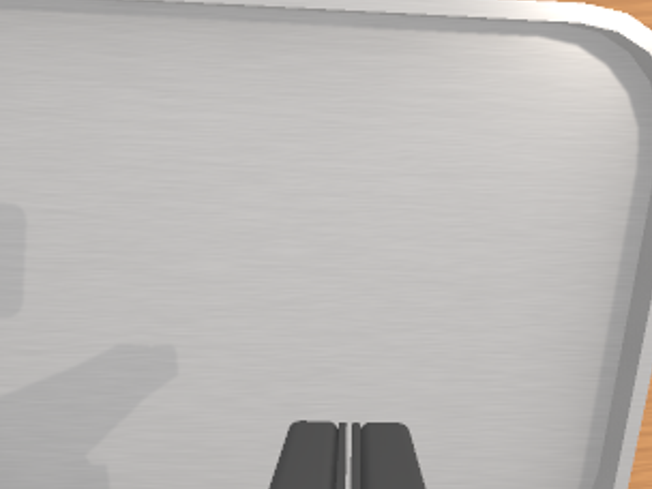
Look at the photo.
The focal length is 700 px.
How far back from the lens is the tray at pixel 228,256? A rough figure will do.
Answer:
251 mm or so.
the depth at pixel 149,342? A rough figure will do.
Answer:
260 mm from the camera.
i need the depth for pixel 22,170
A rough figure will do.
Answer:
That's 245 mm.
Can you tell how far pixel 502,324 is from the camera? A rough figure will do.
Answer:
Pixel 502,324 sits about 257 mm away.
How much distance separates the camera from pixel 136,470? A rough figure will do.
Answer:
Roughly 275 mm.
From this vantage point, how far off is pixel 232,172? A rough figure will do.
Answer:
244 mm, roughly.
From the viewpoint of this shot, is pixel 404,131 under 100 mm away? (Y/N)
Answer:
N
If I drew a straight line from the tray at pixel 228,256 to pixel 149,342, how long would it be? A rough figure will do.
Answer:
roughly 45 mm
